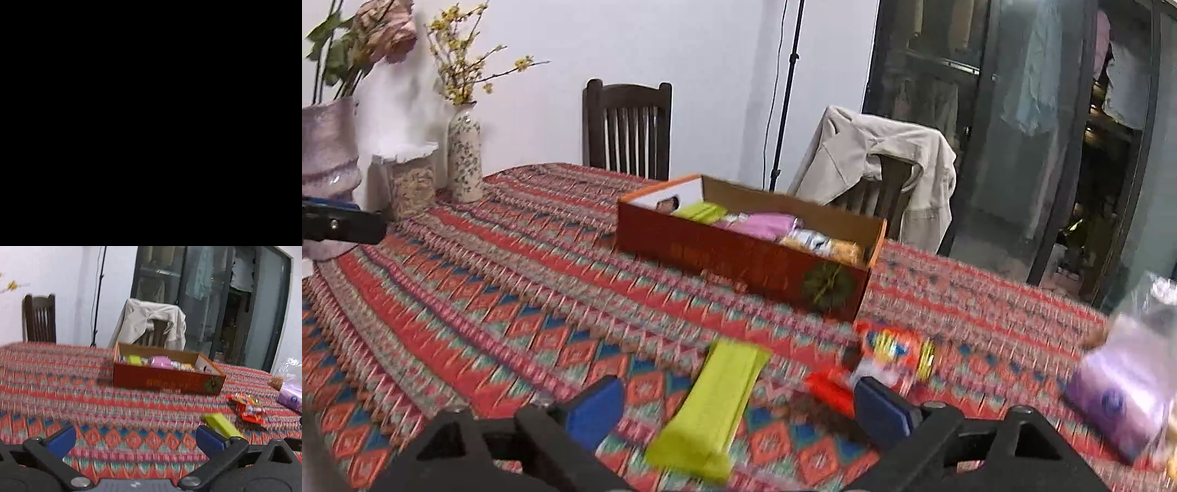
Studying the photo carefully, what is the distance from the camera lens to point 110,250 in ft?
5.506

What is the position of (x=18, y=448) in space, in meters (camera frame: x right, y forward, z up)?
(-0.068, 0.073, -0.040)

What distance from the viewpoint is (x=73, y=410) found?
353 mm

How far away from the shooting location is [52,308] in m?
1.077

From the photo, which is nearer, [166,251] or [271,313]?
[166,251]

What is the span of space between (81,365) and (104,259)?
4.711 feet

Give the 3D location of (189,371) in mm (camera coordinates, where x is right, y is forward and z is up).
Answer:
(103, 496, -6)

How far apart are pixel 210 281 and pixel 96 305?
1.572m

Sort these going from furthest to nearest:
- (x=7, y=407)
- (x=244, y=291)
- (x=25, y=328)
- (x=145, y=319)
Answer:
(x=244, y=291), (x=145, y=319), (x=25, y=328), (x=7, y=407)

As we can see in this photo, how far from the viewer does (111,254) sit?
66.81 inches

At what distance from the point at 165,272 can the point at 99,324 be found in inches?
38.72

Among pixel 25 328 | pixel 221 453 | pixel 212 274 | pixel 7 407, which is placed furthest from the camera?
pixel 212 274

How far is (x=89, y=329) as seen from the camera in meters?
1.935

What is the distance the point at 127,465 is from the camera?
0.825 feet

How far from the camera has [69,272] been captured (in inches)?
54.93

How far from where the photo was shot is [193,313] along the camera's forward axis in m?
2.427

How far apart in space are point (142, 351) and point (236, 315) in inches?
130.27

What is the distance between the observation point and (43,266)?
2.872 feet

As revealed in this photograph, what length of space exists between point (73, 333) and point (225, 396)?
5.966 feet

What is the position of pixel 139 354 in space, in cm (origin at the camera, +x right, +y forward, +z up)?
(-4.0, 68.7, 5.3)

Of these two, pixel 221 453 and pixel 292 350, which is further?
pixel 292 350

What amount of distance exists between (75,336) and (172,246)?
5.061ft

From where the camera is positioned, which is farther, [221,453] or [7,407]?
[7,407]
